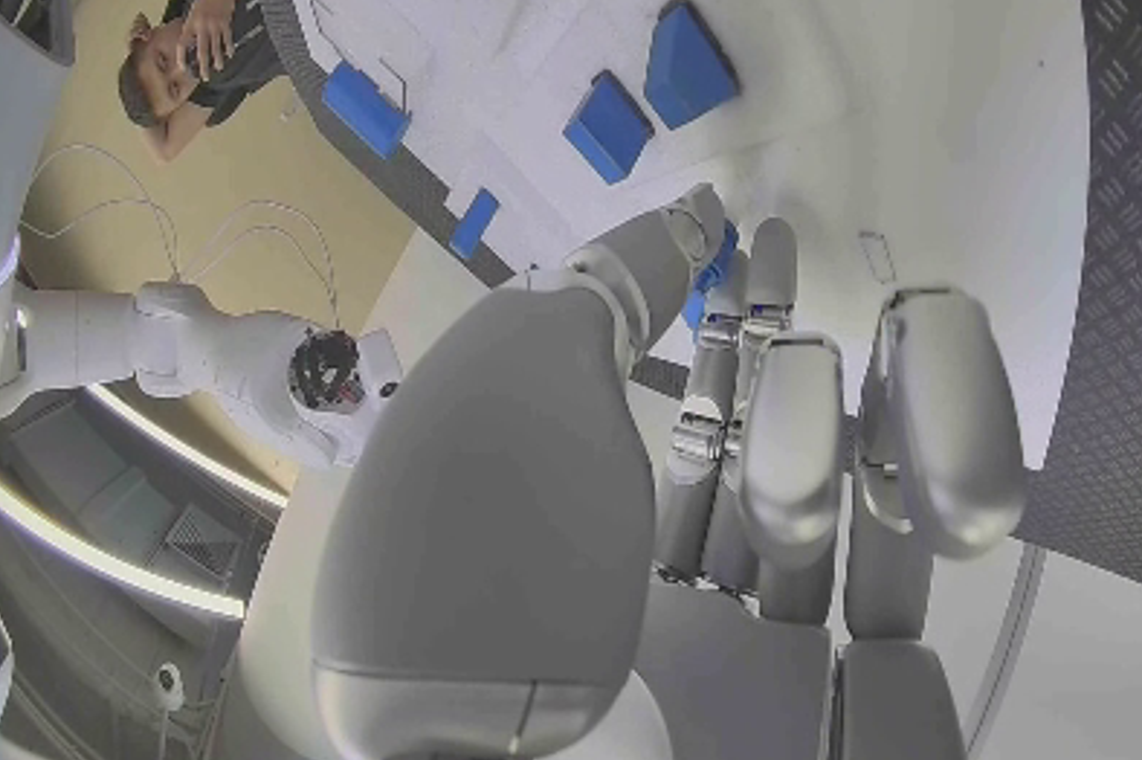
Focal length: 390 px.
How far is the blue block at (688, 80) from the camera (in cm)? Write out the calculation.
Real size ~ 2.1 cm
Endpoints: (656, 24), (706, 112)
Apparent size = sqrt((706 - 656)**2 + (112 - 24)**2) = 101 px
Distance from the camera = focal length * real size / apparent size = 390 * 2.1 / 101 = 8.1 cm
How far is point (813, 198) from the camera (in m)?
0.106
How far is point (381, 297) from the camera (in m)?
1.399
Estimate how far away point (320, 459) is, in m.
0.310
